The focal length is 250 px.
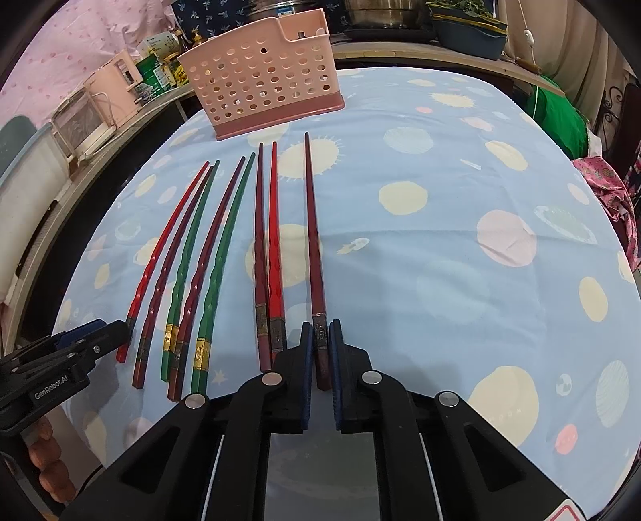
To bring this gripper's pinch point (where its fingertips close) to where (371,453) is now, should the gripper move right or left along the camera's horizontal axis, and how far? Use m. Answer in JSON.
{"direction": "right", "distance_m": 0.022}

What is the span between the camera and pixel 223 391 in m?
0.119

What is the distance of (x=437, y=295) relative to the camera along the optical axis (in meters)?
0.124

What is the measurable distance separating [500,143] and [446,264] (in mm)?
177

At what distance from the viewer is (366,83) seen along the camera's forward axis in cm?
31.6

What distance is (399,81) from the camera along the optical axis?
0.310m

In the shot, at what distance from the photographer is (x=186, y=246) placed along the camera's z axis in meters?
0.184

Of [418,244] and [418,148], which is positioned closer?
[418,244]

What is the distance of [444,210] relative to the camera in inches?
5.93

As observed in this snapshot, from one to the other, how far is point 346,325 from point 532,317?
11.0 centimetres

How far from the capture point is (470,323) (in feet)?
0.365

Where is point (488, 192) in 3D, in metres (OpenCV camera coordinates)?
(0.126, -0.058, 0.151)

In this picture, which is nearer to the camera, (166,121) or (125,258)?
(125,258)

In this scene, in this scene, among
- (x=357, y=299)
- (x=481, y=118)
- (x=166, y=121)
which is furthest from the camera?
(x=166, y=121)

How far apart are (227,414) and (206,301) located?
0.100 meters

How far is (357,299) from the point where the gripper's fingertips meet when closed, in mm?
28

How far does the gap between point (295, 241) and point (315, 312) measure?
0.054 m

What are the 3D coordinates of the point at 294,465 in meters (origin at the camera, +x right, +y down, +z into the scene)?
(-0.013, 0.095, 0.093)

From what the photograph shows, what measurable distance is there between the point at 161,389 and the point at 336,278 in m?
0.137

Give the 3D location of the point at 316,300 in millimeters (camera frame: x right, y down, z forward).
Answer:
(-3, 17, 136)

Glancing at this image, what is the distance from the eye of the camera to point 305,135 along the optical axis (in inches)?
9.36

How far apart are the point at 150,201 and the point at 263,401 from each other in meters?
0.305

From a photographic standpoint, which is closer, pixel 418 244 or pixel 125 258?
pixel 418 244

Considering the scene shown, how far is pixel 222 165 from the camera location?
246mm

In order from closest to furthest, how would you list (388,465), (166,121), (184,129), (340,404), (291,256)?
(388,465) → (340,404) → (291,256) → (184,129) → (166,121)

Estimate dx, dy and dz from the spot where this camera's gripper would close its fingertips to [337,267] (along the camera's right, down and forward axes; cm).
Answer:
(0.8, -3.7, 1.7)

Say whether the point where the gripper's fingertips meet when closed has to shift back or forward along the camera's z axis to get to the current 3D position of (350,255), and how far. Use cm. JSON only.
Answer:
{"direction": "forward", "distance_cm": 2.0}
